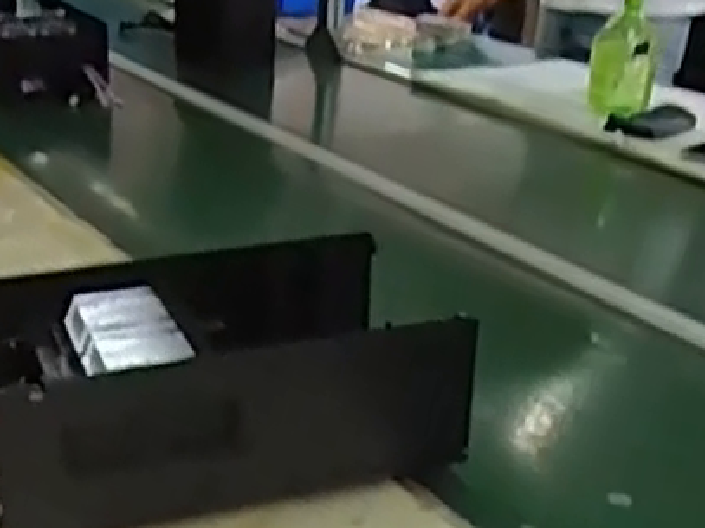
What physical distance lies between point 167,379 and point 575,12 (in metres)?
1.77

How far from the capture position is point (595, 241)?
107.79 inches

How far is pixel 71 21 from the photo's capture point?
221.0cm

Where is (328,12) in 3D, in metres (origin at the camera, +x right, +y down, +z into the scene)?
(-0.052, -0.520, 2.508)

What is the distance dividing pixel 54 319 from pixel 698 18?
193.8 cm

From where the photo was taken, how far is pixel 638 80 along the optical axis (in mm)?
2052

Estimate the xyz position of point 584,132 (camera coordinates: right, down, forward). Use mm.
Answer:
(371, -210, 1957)

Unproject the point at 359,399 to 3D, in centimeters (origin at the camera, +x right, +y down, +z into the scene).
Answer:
(0.5, 10.1, 88.8)

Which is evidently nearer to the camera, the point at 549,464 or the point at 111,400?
the point at 111,400

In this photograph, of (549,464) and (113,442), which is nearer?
(113,442)

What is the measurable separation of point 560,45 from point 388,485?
1716 mm

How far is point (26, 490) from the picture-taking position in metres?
0.80

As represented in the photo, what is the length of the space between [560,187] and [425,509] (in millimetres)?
1985

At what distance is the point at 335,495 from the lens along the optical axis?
2.924ft

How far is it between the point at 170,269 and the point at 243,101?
157.1cm

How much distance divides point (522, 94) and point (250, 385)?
142.3 centimetres

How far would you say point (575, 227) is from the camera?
9.087 ft

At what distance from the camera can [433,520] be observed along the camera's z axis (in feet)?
2.83

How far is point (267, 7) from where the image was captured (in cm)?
243.7

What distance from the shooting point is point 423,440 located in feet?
2.96
